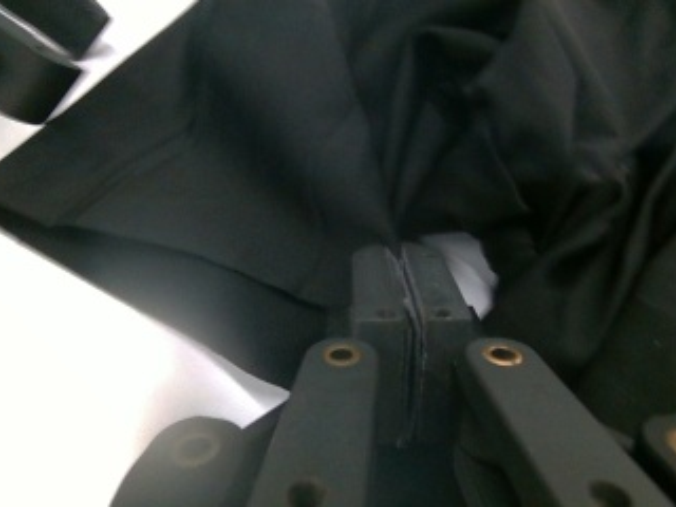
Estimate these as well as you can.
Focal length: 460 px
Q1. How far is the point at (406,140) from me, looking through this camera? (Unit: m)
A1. About 0.149 m.

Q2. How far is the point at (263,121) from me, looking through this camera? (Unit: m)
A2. About 0.164 m.

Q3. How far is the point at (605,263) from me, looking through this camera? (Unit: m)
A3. About 0.111 m.

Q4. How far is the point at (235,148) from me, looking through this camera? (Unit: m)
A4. About 0.164 m.

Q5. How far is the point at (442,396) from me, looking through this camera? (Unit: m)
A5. About 0.080 m.

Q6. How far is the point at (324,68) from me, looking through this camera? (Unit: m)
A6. About 0.168 m.

